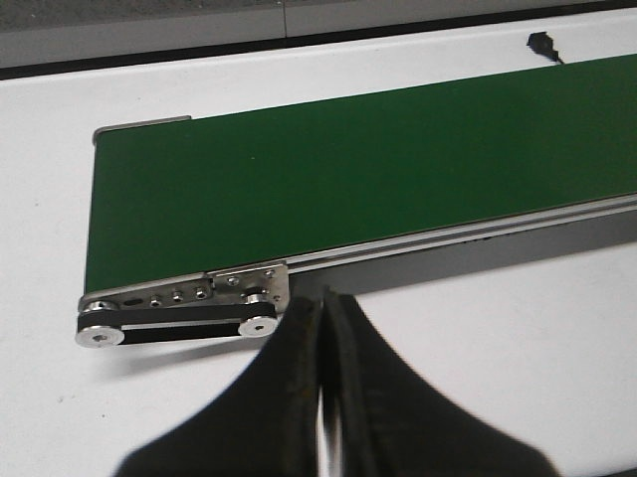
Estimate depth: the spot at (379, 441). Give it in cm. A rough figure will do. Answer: Relative to the camera, the spot at (379, 441) sits at a depth of 6cm.
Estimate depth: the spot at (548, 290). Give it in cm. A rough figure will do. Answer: Relative to the camera, the spot at (548, 290) sits at a depth of 38cm.
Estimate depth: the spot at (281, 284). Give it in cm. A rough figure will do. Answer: Relative to the camera, the spot at (281, 284) sits at a depth of 34cm.
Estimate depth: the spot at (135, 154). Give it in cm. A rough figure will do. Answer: Relative to the camera, the spot at (135, 154) sits at a depth of 38cm.
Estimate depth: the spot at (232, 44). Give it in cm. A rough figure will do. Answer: Relative to the camera, the spot at (232, 44) sits at a depth of 57cm.
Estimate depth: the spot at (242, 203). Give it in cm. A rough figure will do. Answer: Relative to the camera, the spot at (242, 203) sits at a depth of 35cm.
